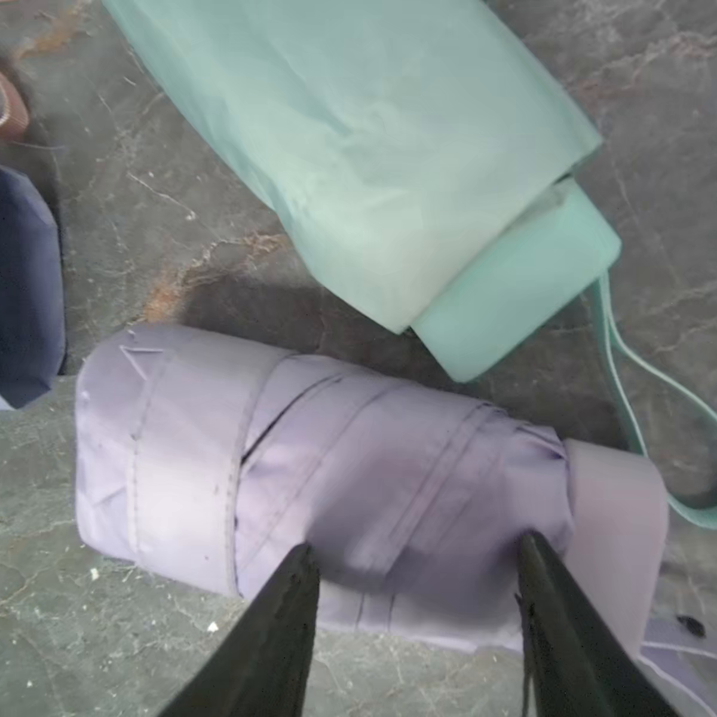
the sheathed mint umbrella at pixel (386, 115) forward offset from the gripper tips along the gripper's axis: 4.1 cm
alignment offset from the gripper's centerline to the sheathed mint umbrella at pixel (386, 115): left 0.7 cm, up 9.1 cm
